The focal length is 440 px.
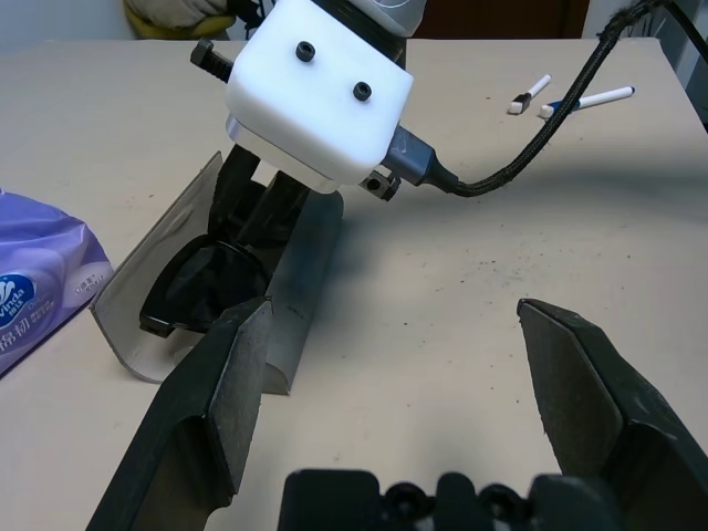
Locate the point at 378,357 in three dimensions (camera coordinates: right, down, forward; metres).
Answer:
(0.012, 0.044, 0.212)

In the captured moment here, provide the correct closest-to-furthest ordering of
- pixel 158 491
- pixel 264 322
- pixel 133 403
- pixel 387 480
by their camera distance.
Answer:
pixel 158 491 < pixel 264 322 < pixel 387 480 < pixel 133 403

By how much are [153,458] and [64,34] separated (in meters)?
1.745

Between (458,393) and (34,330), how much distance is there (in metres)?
0.223

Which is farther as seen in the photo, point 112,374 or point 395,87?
point 112,374

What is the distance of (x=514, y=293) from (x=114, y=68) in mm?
761

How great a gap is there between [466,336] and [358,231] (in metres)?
0.111

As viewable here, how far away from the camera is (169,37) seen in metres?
1.475

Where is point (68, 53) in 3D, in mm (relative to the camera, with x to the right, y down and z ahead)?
(-560, -419, 841)

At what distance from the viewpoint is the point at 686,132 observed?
1.168 feet

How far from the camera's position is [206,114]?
19.59 inches

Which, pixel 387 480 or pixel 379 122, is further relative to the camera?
pixel 387 480

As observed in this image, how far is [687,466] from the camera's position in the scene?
0.064 metres

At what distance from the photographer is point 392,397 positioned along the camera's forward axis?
0.637ft

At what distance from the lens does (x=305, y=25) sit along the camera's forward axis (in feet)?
0.418

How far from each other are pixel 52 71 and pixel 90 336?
72.4 cm

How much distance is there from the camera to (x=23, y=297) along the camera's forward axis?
0.221m

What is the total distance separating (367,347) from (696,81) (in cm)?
194.5

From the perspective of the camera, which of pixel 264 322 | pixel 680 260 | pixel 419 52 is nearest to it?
pixel 264 322

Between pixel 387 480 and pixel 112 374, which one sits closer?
pixel 387 480

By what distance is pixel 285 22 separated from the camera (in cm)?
12.5

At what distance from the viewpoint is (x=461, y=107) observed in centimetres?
44.1

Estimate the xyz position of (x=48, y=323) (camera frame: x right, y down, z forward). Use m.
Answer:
(-0.170, 0.031, 0.238)
